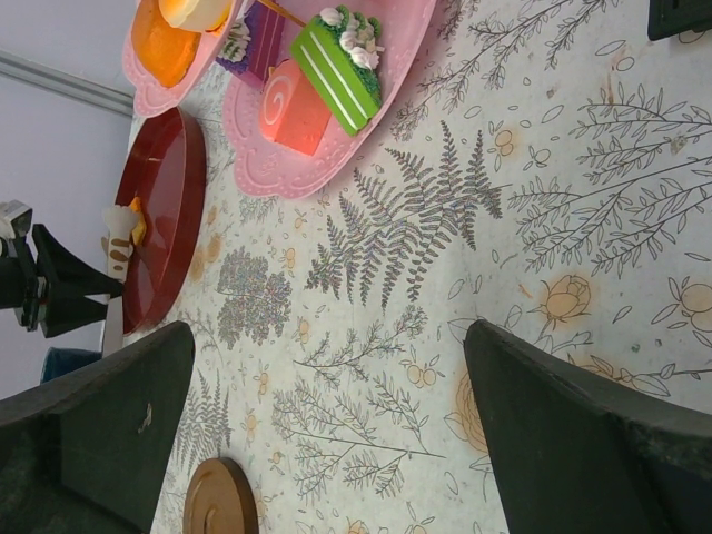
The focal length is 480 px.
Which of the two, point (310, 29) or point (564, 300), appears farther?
point (310, 29)

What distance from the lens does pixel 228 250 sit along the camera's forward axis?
44.2 cm

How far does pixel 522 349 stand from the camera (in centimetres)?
11.5

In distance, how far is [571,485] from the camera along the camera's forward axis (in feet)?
0.284

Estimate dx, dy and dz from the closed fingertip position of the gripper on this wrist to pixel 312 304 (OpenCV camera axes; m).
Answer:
(-0.022, 0.006, 0.181)

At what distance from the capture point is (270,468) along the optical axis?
1.099 ft

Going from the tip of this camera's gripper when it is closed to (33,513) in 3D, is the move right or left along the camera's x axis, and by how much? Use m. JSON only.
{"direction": "left", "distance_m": 0.039}

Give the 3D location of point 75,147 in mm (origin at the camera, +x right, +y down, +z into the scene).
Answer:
(-489, -208, 810)

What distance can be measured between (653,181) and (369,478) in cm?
19.7

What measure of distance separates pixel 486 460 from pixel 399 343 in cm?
7.5

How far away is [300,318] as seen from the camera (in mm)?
337

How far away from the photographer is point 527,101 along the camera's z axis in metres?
0.228

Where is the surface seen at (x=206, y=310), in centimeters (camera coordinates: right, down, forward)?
(-14.5, 4.3, 45.8)

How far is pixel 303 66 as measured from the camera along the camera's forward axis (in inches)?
11.89

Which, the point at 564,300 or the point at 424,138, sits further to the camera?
the point at 424,138

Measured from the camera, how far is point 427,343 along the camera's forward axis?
0.249 meters

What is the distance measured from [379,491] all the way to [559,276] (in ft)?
0.478

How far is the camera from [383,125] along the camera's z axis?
0.303m

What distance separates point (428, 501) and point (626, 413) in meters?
0.178

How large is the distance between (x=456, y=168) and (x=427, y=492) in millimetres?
163

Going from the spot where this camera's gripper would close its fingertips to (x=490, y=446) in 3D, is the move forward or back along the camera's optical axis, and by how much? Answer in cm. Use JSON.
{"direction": "back", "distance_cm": 1.9}

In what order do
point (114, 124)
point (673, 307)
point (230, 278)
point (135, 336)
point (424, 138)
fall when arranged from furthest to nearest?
point (114, 124) → point (135, 336) → point (230, 278) → point (424, 138) → point (673, 307)

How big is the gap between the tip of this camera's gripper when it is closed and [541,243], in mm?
112

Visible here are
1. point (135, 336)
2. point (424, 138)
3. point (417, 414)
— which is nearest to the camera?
point (417, 414)

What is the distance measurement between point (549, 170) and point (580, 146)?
1.5 centimetres

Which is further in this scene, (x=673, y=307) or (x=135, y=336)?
(x=135, y=336)

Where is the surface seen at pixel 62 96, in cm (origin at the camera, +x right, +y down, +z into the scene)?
(-50.9, -29.6, 80.5)
